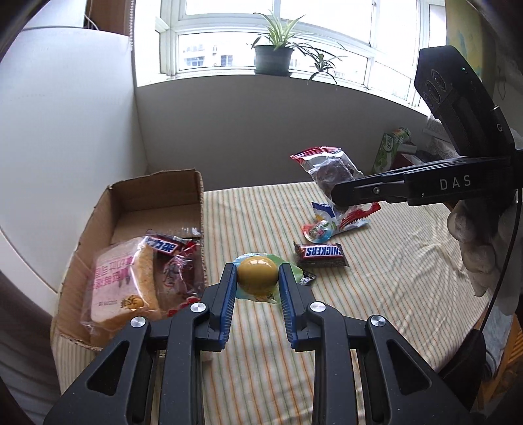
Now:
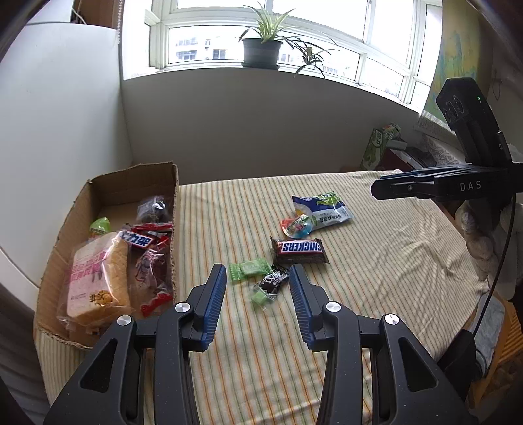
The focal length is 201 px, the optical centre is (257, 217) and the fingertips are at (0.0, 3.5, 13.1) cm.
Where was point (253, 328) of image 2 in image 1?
[280, 329]
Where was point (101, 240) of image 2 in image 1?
[125, 245]
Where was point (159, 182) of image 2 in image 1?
[182, 188]
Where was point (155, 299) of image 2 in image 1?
[183, 304]
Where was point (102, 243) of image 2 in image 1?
[127, 248]
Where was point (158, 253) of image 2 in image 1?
[185, 258]
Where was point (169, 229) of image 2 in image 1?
[195, 234]
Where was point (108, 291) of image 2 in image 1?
[139, 296]
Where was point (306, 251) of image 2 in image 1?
[328, 256]
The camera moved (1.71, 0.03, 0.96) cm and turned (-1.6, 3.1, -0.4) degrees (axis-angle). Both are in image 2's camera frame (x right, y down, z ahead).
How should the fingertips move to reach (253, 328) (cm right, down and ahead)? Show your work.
Same point in image 1: (280, 329)
Lens distortion: too large to triangulate
Depth by eye: about 18.3 cm
Right of the camera: about -0.4 cm
Down from the camera: about 11.3 cm
Offset = (right, down, depth) - fingertips = (-0.4, 11.3, 18.3) - (0.0, 3.5, 13.1) = (-0.4, 7.8, 5.2) cm
Between the fingers? no
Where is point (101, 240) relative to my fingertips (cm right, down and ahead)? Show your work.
Same point in image 1: (125, 245)
Lens distortion: too large to triangulate
Depth by eye: about 18.3 cm
Right of the camera: about -18.4 cm
Down from the camera: about 2.7 cm
Offset = (right, down, depth) - fingertips = (-18.4, 2.7, 18.3) - (0.0, 3.5, 13.1) = (-18.4, -0.8, 5.2) cm
Between the fingers? no
